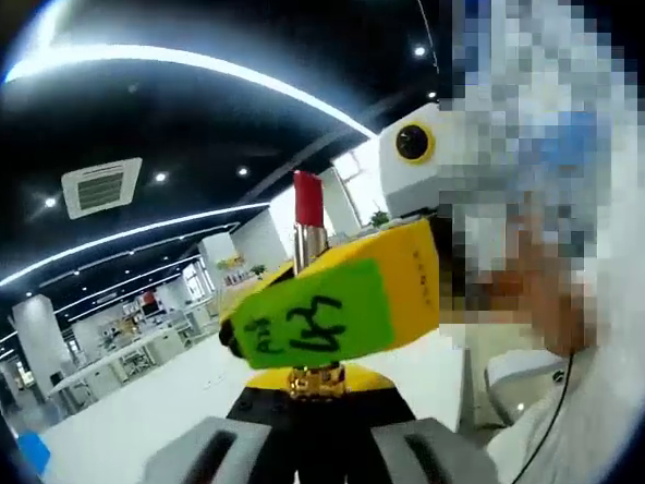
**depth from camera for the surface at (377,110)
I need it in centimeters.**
The surface at (377,110) is at a depth of 386.5 centimeters.

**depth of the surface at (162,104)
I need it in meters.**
Looking through the camera, the surface at (162,104) is about 1.727 meters away.

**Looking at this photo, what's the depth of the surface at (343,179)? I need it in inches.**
From the lens, the surface at (343,179) is about 209.1 inches away.

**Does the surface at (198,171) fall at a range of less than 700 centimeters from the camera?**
yes

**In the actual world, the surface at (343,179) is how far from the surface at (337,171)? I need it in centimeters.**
A string stretched from the surface at (343,179) to the surface at (337,171) would measure 26.7 centimeters.

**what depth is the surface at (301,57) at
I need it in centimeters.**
The estimated depth of the surface at (301,57) from the camera is 206.5 centimeters.

